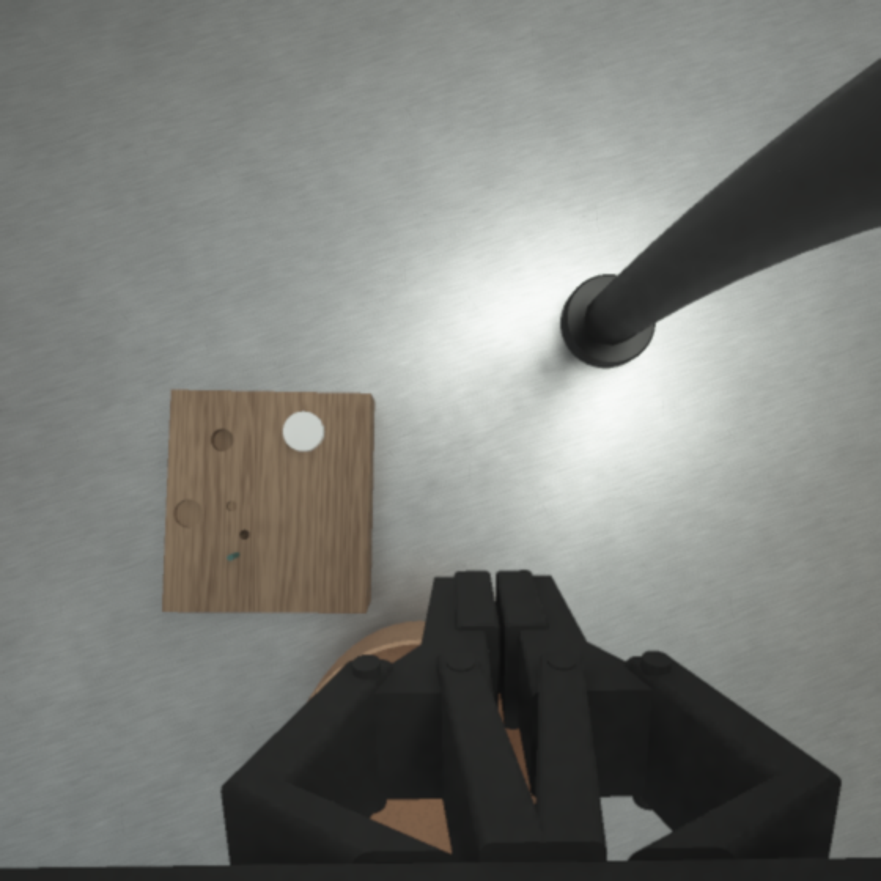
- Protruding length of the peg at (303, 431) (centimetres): 1.0
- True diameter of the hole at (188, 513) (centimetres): 2.4
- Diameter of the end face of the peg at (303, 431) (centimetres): 3.4
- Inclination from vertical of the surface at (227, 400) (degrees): 90
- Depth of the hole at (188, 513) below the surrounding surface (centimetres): 0.6
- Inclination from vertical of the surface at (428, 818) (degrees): 13
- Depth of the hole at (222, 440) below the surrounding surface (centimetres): 1.0
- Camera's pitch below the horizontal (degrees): 86
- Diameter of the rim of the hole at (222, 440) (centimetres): 2.0
